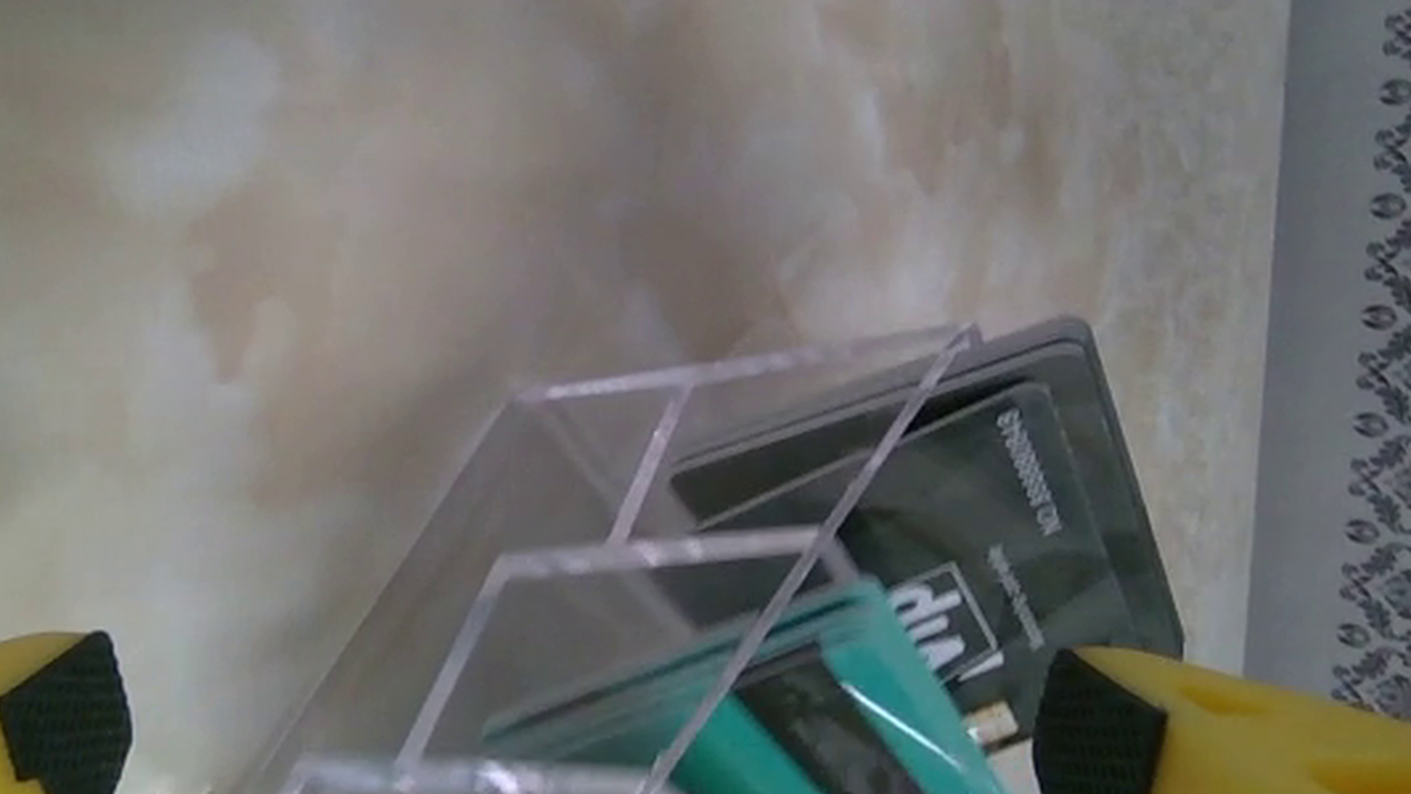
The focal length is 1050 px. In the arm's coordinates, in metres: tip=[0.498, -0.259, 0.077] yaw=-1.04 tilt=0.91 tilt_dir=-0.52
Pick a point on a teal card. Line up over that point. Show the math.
Teal card: at (856, 784)
Spot straight below the gripper: (253, 567)
Offset right in the image: about 0.060 m
Offset up in the image: about -0.033 m
Image right, in the arm's axes = (cos(yaw), sin(yaw)) = (cos(-1.04), sin(-1.04)) = (0.506, -0.862)
Image up, in the arm's axes = (-sin(yaw), cos(yaw)) = (0.862, 0.506)
Move = offset right * image right + offset up * image up = 0.060 * (0.506, -0.862) + (-0.033) * (0.862, 0.506) = (0.002, -0.068) m
Target = tip + move = (0.498, -0.259) + (0.002, -0.068) = (0.500, -0.327) m
Length of the move = sqrt(0.002^2 + (-0.068)^2) = 0.068 m
Already lined up (within 0.02 m)? 0.068 >= 0.02, so no
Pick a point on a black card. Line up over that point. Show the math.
Black card: at (988, 517)
Spot straight below the gripper: (253, 567)
Offset right in the image: about 0.070 m
Offset up in the image: about 0.004 m
Image right, in the arm's axes = (cos(yaw), sin(yaw)) = (cos(-1.04), sin(-1.04)) = (0.506, -0.862)
Image up, in the arm's axes = (-sin(yaw), cos(yaw)) = (0.862, 0.506)
Move = offset right * image right + offset up * image up = 0.070 * (0.506, -0.862) + 0.004 * (0.862, 0.506) = (0.039, -0.058) m
Target = tip + move = (0.498, -0.259) + (0.039, -0.058) = (0.537, -0.317) m
Length of the move = sqrt(0.039^2 + (-0.058)^2) = 0.070 m
Already lined up (within 0.02 m)? 0.070 >= 0.02, so no
